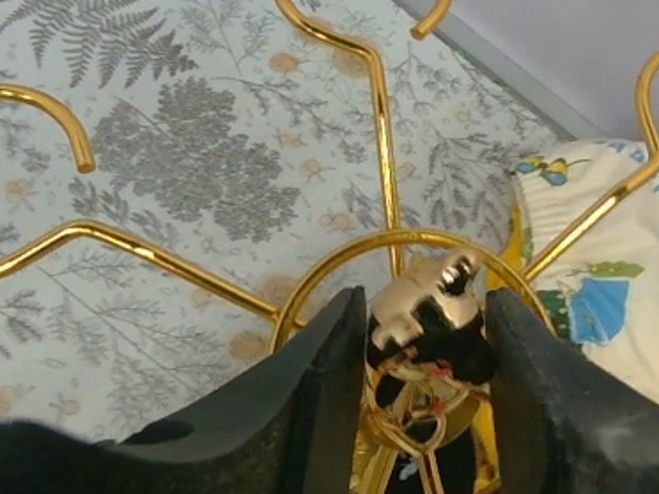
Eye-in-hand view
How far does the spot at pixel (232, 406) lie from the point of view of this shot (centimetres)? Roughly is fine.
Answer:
9 cm
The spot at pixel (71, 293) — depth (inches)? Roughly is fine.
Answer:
18 in
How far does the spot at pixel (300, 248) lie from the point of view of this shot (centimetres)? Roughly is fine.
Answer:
48 cm
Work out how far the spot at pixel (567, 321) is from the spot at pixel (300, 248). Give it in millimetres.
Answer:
183 mm
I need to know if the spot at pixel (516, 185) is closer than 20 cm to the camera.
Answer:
No
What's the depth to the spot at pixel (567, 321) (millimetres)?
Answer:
407 mm
